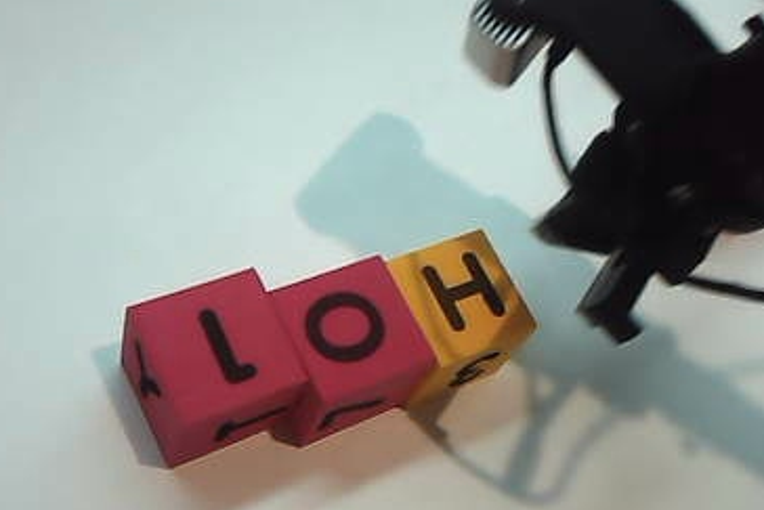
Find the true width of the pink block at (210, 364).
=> 2 inches.
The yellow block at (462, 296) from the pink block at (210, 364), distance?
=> 4 inches.
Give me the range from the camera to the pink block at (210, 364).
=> 13 inches.
